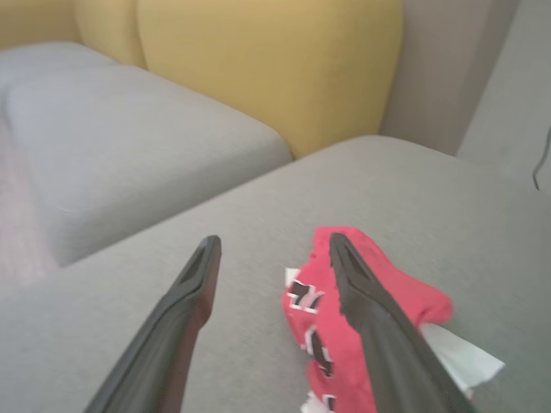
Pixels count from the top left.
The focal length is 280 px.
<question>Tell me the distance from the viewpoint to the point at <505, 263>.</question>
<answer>34.7 centimeters</answer>
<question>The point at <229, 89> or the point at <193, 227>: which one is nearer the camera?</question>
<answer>the point at <193, 227></answer>
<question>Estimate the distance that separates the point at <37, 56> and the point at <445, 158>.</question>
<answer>208.3 centimeters</answer>
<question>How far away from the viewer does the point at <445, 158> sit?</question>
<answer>59.0 centimeters</answer>
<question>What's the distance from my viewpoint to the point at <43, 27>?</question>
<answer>197.2 centimeters</answer>
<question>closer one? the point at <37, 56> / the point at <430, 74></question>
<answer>the point at <430, 74></answer>
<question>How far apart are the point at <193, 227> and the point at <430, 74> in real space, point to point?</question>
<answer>75.8 centimeters</answer>
